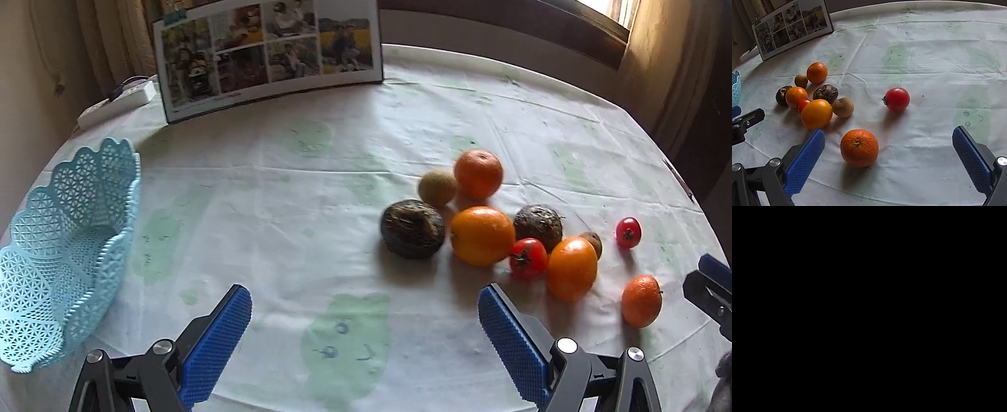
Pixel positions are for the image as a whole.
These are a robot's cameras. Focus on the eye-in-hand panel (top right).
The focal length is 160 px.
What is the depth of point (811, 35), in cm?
42.1
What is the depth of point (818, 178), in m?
0.142
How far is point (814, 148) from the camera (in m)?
0.092
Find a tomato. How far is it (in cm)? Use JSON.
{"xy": [897, 99], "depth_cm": 17.8}
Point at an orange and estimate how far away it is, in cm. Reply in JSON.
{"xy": [859, 148], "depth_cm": 13.4}
